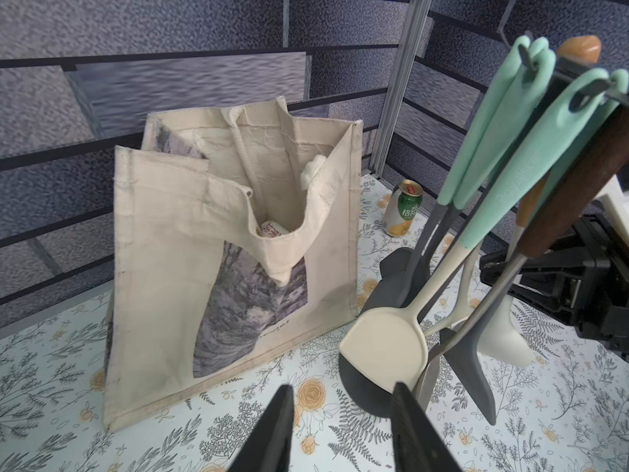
whats the distance to the kitchen utensil rack near (361, 400) from the gripper fingers
In m, please.
The gap is 0.344 m.
